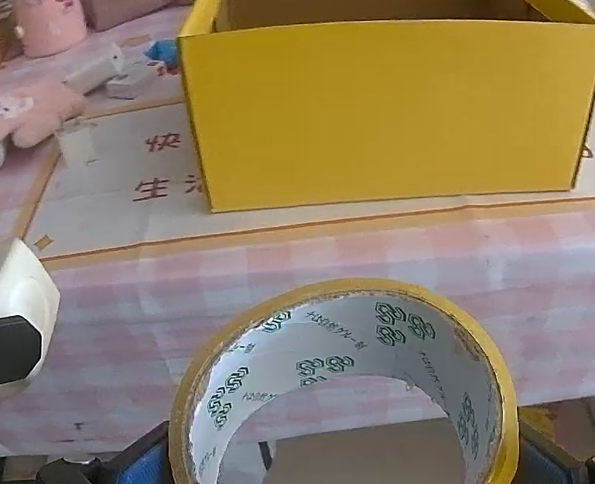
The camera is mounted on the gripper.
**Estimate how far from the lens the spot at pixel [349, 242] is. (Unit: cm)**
32.7

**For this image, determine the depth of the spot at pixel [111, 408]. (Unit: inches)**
15.3

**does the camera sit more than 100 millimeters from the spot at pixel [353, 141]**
Yes

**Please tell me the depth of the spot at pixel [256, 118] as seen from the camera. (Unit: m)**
0.313

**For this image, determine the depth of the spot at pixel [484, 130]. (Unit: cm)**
32.0

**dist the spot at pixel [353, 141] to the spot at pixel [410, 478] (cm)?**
79.1

